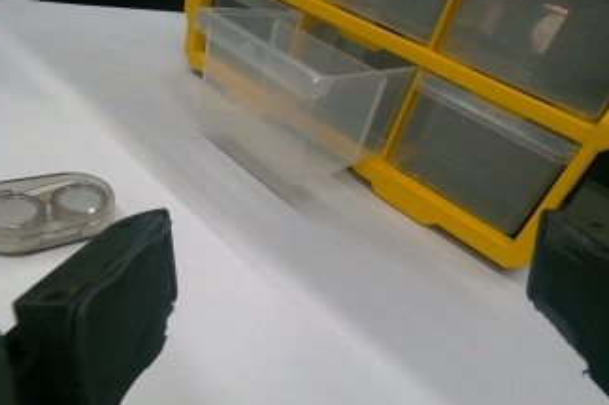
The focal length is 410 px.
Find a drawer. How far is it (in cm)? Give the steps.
Location: (476, 151)
Edge pixels: (407, 122), (546, 191)
Size in pixels = √((546 − 407)² + (191 − 122)²) = 155 px
Physical size ≈ 11.0 cm
Distance = focal length × physical size ÷ size in pixels = 410 × 11.0 ÷ 155 = 29.1 cm
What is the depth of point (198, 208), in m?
0.267
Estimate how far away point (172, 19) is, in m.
0.592
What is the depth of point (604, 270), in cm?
7.3
